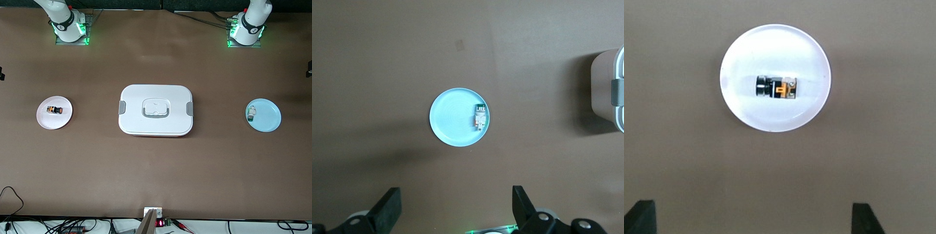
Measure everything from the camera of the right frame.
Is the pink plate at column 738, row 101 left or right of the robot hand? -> left
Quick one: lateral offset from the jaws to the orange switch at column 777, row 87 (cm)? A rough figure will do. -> right: 1
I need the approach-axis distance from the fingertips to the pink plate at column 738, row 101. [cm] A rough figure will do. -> 42
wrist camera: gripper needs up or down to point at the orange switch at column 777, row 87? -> up
